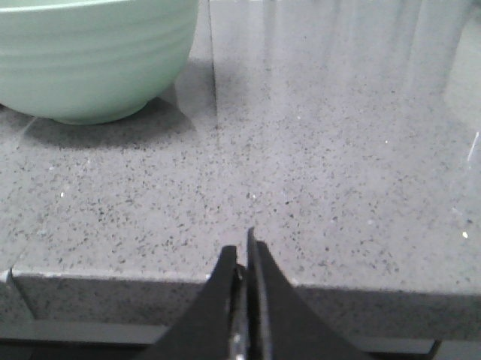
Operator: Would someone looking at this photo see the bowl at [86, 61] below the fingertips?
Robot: No.
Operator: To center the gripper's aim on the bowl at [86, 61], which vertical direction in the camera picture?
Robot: Up, in its own frame.
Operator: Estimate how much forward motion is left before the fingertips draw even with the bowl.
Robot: 13.3 centimeters ahead.
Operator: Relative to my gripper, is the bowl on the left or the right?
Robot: That's left.
